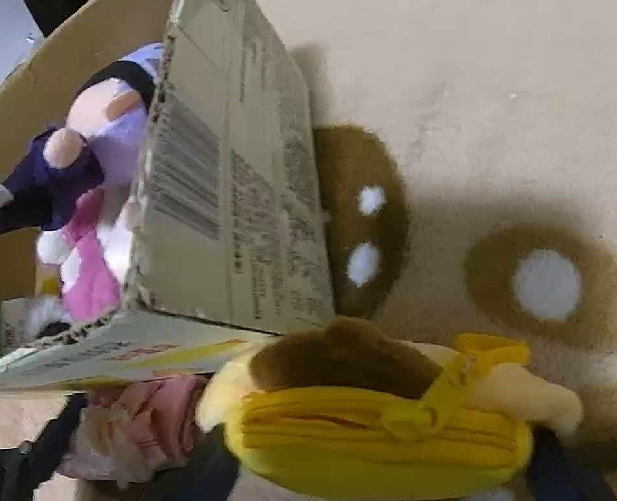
Guess how far the pink plush at pixel (86, 276) is from the lens. In centimeters, please. Answer: 16.5 cm
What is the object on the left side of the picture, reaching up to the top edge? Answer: It is an open cardboard box with soft toys inside.
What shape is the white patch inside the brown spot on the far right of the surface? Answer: It is roughly round.
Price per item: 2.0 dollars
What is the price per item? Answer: The price per item is 2.0 dollars.
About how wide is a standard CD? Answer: A standard CD is about 12 centimetres across.
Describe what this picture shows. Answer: A cardboard box holding soft toys sits on a beige surface with brown and white spots, while a yellow zippered item and a pink ruffled item are near dark gripper parts at the bottom.
What's farther from the viewpoint: point (516, 375) or point (403, 37)? Answer: point (403, 37)
